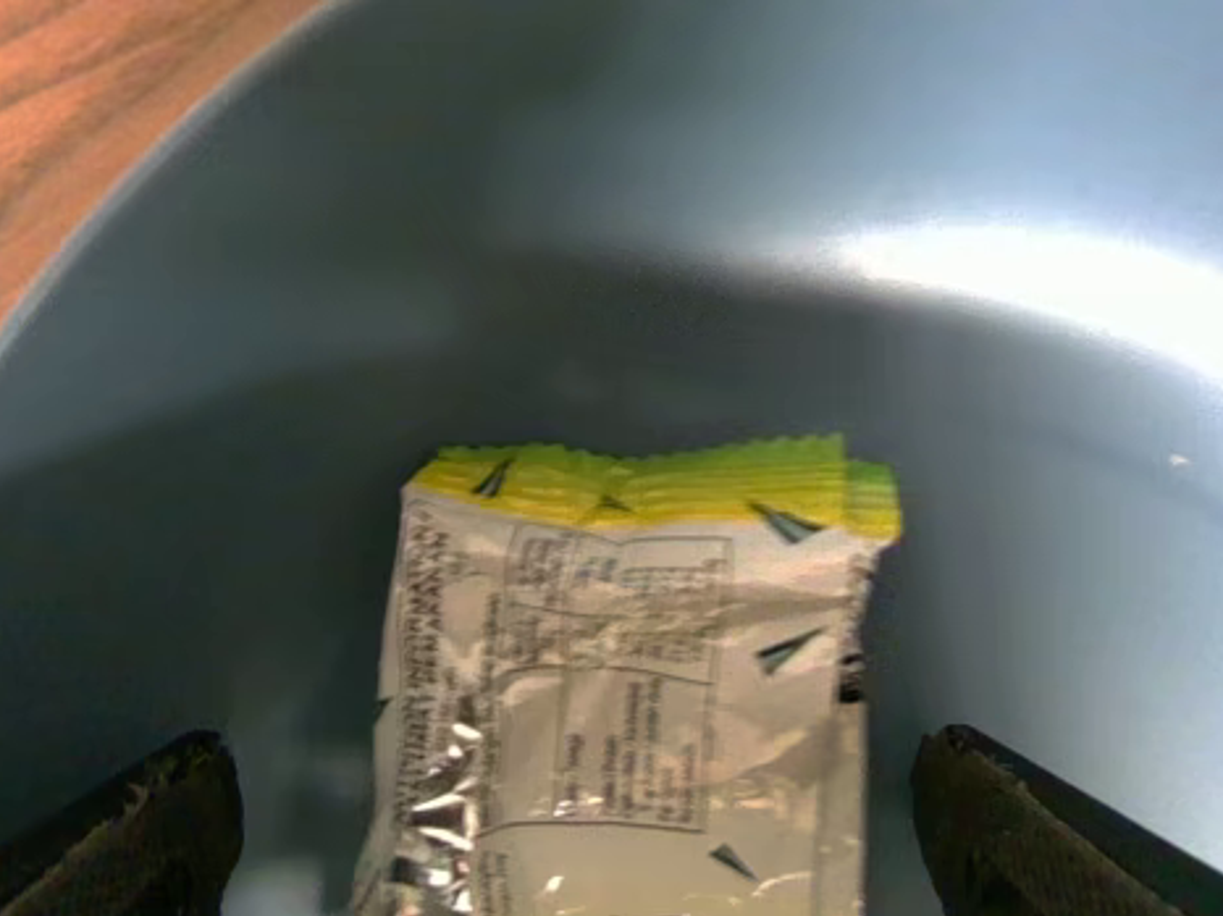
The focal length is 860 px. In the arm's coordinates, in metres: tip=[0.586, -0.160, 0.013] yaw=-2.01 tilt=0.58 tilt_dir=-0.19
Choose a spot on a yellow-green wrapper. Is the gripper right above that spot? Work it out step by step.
Yellow-green wrapper: pixel (628, 686)
Where the gripper would land: (562, 775)
Error right in the picture ≈ 0.008 m
Error up in the picture ≈ 0.011 m
Picture right, in the arm's axes = (cos(yaw), sin(yaw)) = (cos(-2.01), sin(-2.01)) = (-0.425, -0.905)
Picture up, in the arm's axes = (-sin(yaw), cos(yaw)) = (0.905, -0.425)
Move = error right × picture right + error up × picture up = 0.008 × (-0.425, -0.905) + 0.011 × (0.905, -0.425) = (0.007, -0.012) m
Target = tip + move = (0.586, -0.160) + (0.007, -0.012) = (0.593, -0.172) m
Distance to move = √(0.007² + (-0.012)²) = 0.014 m
Lined up (within 0.02 m)? 0.014 < 0.02, so yes
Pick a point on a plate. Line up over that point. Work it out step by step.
Plate: pixel (1090, 473)
Where the gripper would land: (562, 775)
Error right in the picture ≈ 0.059 m
Error up in the picture ≈ 0.034 m
Picture right, in the arm's axes = (cos(yaw), sin(yaw)) = (cos(-2.01), sin(-2.01)) = (-0.425, -0.905)
Picture up, in the arm's axes = (-sin(yaw), cos(yaw)) = (0.905, -0.425)
Move = error right × picture right + error up × picture up = 0.059 × (-0.425, -0.905) + 0.034 × (0.905, -0.425) = (0.006, -0.068) m
Target = tip + move = (0.586, -0.160) + (0.006, -0.068) = (0.592, -0.228) m
Distance to move = √(0.006² + (-0.068)²) = 0.068 m
Already lined up (within 0.02 m)? 0.068 ≥ 0.02, so no
